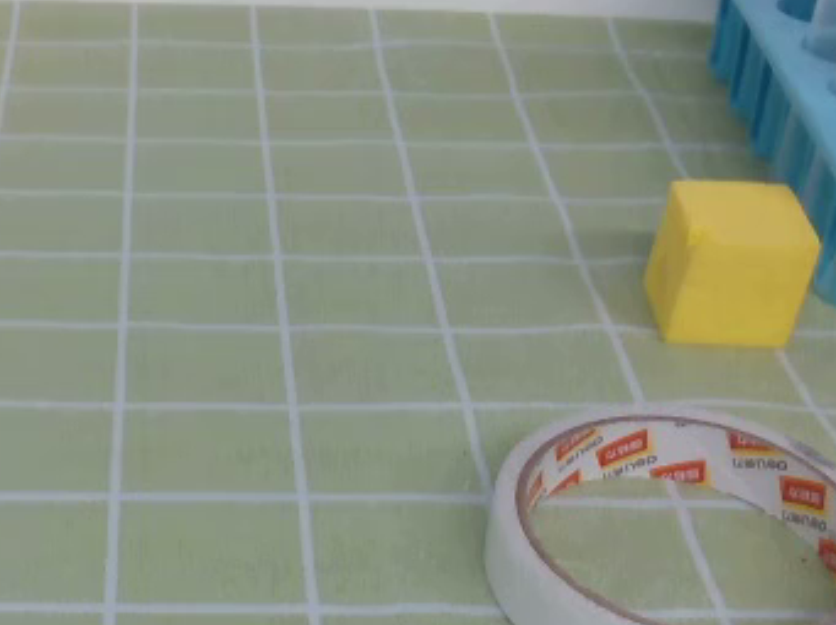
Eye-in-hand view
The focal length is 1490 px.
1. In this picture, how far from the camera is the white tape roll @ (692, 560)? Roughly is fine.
The white tape roll @ (692, 560) sits about 382 millimetres away.
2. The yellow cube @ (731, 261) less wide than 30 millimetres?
Nope
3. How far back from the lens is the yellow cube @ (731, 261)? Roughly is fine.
I'd estimate 441 millimetres.
